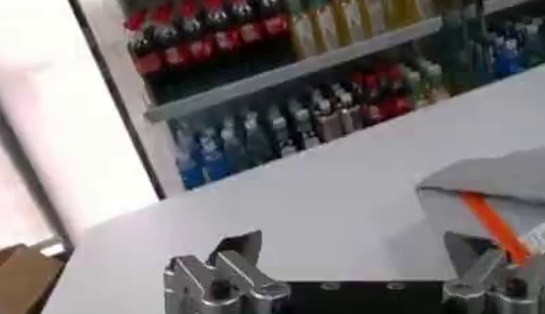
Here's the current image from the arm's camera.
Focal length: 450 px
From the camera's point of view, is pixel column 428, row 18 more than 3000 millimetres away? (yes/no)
No.
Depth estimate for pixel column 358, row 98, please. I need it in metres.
1.34
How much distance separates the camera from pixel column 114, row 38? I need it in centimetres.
124
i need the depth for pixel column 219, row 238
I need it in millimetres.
422
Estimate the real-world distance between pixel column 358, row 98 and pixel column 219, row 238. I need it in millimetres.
1001
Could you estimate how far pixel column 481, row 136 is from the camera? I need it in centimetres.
43
